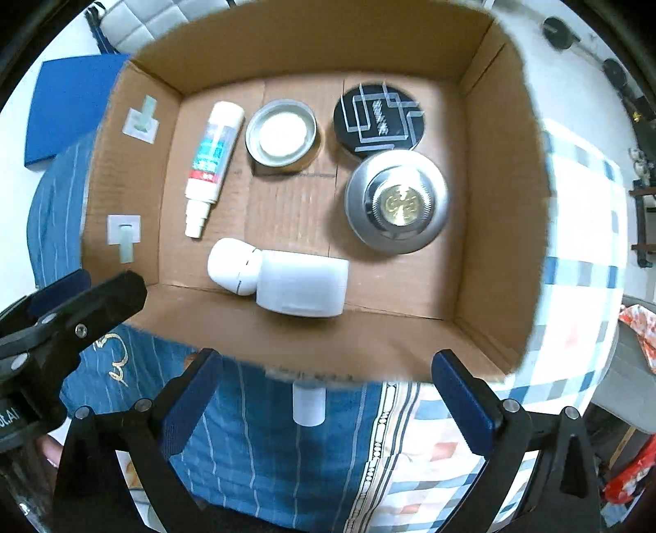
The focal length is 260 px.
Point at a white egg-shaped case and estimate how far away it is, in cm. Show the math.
Position in the image: (233, 265)
Edge pixels: (228, 291), (239, 240)
Size in the image = √((239 - 228)² + (291 - 240)²) = 52 px
Real size ≈ 4.5 cm
Distance from the camera = focal length × real size / size in the image = 260 × 4.5 / 52 = 22.5 cm
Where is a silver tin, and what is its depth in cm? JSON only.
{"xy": [283, 136], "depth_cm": 20.1}
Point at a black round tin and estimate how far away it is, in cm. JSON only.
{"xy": [377, 119], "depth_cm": 17.7}
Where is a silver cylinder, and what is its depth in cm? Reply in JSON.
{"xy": [395, 201], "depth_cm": 16.5}
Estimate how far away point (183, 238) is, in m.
0.250
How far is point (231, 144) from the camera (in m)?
0.217
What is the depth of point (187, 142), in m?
0.236
